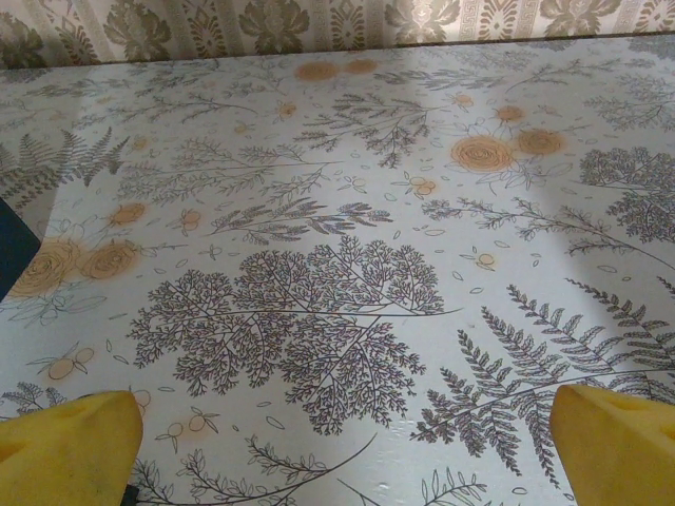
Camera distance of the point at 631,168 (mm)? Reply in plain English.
In camera coordinates, the point at 631,168 has a depth of 254 mm.

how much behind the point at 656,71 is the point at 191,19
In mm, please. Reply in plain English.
How much farther the point at 191,19 is than the point at 656,71 from the camera: 74 mm.

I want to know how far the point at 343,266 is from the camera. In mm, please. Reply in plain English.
From the viewpoint of this photo, the point at 343,266 is 221 mm away.

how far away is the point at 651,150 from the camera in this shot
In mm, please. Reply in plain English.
In camera coordinates, the point at 651,150 has a depth of 264 mm.

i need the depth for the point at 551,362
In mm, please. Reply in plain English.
In camera coordinates, the point at 551,362 has a depth of 176 mm.

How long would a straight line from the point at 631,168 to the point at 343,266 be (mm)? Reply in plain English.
distance from the point at 631,168 to the point at 343,266 is roughly 192 mm

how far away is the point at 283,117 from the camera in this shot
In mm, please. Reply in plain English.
The distance from the camera to the point at 283,117 is 327 mm.

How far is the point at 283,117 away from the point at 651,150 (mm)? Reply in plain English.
From the point at 283,117 to the point at 651,150 it is 258 mm.

